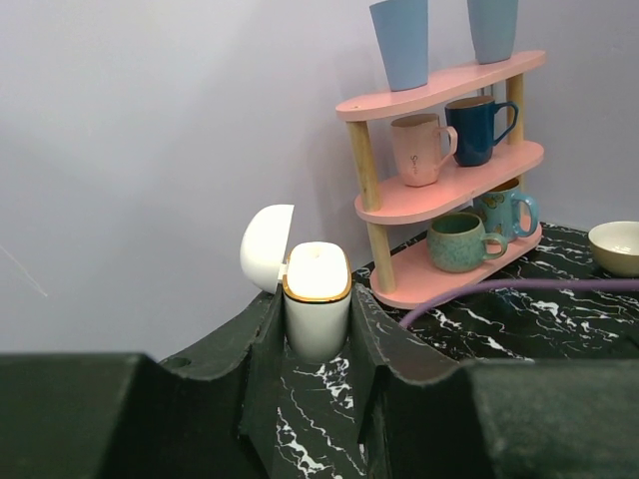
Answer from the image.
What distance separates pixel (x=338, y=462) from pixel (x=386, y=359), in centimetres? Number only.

47.1

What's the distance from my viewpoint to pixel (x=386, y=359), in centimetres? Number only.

7.8

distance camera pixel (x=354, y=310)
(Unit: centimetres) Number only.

11.5

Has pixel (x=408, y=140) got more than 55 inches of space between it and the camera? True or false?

false

